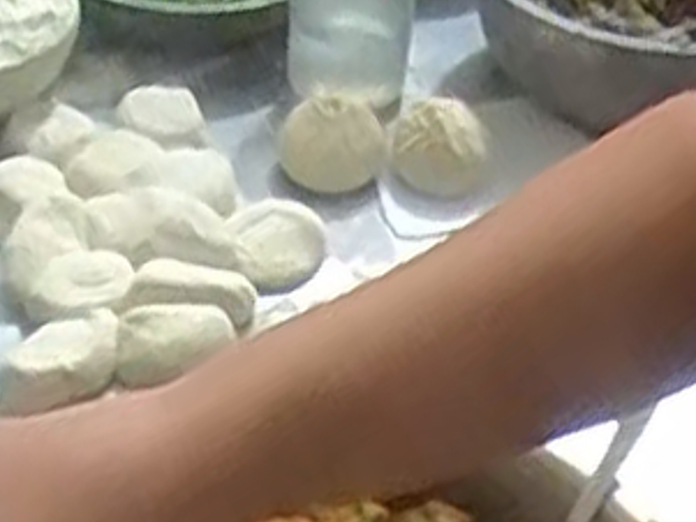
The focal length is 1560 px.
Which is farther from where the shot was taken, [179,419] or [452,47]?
[452,47]

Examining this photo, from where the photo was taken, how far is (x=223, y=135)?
2.941ft

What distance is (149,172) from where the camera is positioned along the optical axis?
0.840 metres

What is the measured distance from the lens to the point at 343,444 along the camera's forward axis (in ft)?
1.450

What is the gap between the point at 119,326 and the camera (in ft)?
2.521

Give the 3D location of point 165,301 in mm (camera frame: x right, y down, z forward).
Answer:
(-91, 20, 782)

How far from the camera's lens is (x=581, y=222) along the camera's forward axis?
0.467m

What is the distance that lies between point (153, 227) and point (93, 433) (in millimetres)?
399

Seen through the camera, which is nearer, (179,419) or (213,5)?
(179,419)

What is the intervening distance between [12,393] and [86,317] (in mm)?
56

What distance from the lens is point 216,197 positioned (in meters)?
0.843

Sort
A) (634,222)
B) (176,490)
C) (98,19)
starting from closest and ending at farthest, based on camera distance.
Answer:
(176,490)
(634,222)
(98,19)

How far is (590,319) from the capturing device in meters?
0.466

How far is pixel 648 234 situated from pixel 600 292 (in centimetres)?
2.3

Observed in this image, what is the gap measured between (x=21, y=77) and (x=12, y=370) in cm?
20.0

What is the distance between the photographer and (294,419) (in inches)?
17.03

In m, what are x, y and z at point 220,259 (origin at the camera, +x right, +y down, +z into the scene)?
(-0.066, -0.001, 0.813)

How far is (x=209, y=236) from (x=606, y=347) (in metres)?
0.381

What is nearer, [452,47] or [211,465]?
[211,465]

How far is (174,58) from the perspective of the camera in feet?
3.146

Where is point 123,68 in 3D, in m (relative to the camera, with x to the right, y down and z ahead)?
(-0.134, -0.116, 0.932)

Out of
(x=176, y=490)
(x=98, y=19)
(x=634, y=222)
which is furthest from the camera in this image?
(x=98, y=19)

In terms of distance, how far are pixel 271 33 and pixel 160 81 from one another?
74 mm
